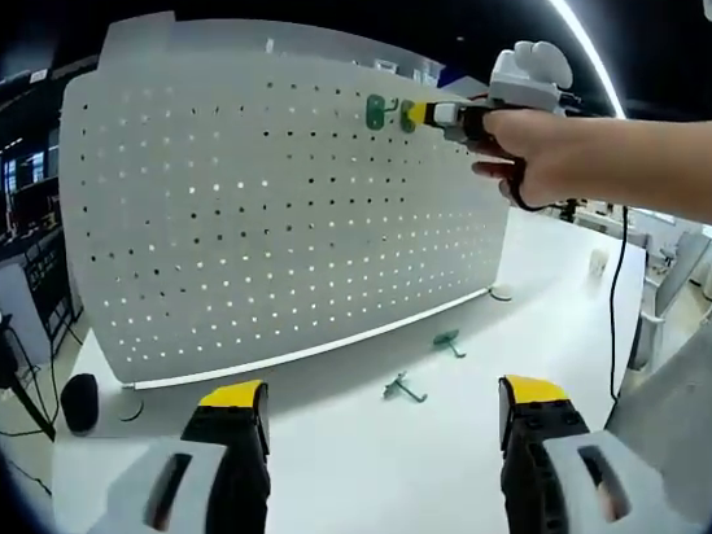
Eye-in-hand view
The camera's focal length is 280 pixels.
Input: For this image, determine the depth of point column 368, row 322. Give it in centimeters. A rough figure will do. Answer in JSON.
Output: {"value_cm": 40}
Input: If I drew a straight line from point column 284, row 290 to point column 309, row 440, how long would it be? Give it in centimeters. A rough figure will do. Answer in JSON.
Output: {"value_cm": 17}
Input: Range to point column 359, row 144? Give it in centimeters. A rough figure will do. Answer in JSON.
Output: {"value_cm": 30}
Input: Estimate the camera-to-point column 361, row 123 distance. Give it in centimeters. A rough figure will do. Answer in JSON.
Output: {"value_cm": 29}
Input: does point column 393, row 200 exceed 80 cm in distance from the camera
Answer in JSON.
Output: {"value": false}
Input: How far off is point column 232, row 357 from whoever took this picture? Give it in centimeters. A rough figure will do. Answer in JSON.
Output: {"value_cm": 31}
